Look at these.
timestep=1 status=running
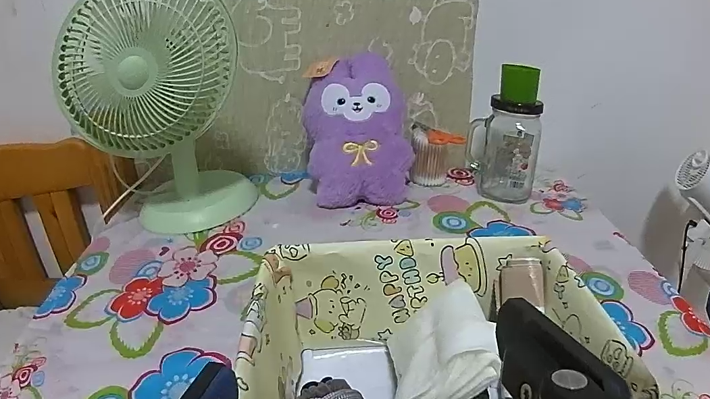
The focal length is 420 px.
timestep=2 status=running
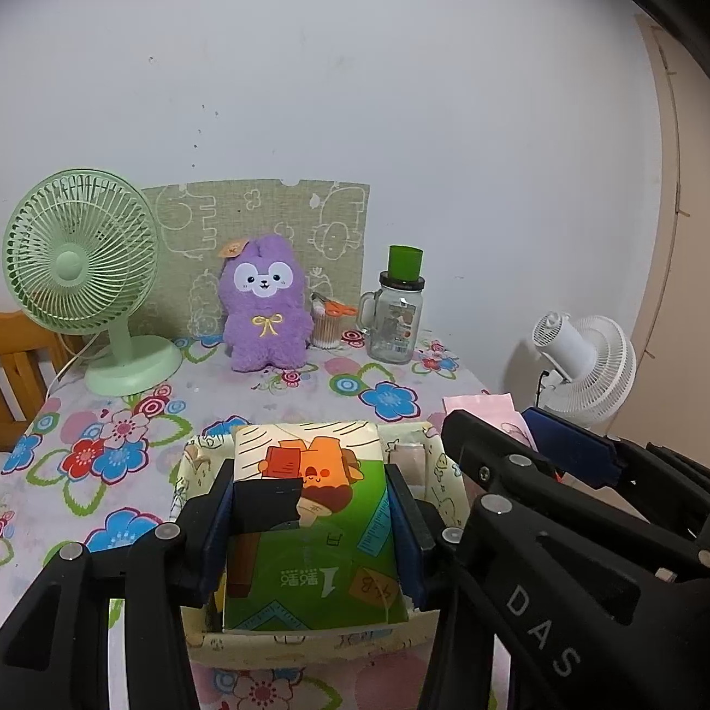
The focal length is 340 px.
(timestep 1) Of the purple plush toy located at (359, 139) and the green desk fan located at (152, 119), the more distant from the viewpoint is the purple plush toy.
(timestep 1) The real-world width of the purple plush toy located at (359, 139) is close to 13.3 centimeters.
